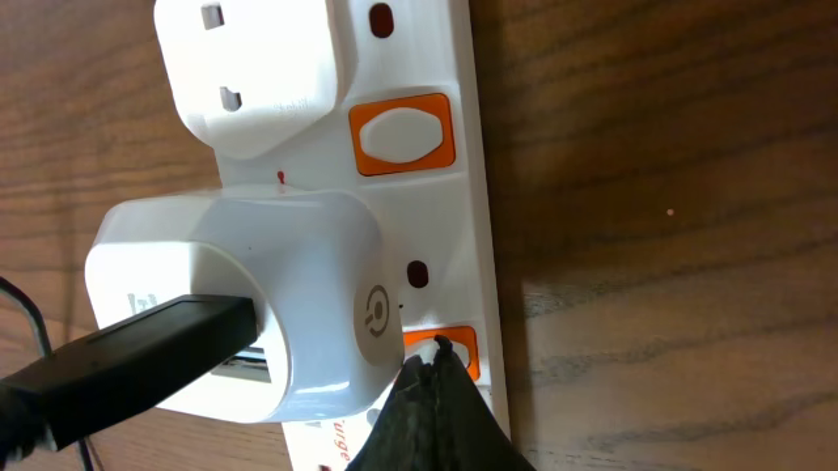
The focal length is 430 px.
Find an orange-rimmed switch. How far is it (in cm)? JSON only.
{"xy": [402, 130], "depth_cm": 9.1}
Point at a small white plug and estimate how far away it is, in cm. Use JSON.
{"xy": [252, 60], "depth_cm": 9.4}
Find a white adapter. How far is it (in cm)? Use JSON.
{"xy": [263, 244], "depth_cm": 7.3}
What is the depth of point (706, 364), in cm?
10.3
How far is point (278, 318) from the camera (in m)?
0.071
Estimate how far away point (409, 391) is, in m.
0.076
